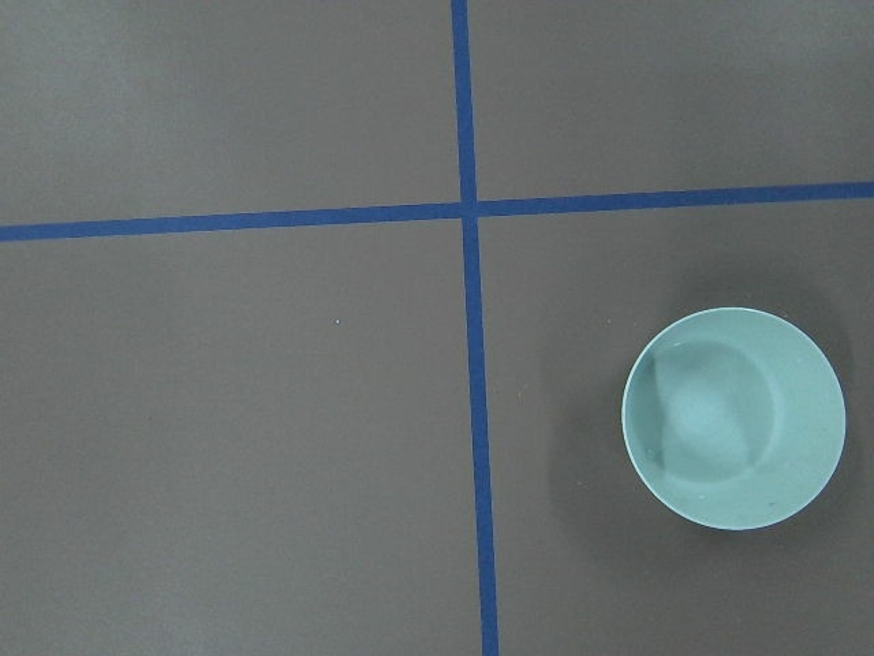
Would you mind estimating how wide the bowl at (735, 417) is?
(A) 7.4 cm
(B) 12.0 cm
B
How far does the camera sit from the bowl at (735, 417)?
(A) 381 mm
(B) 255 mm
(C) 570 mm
A
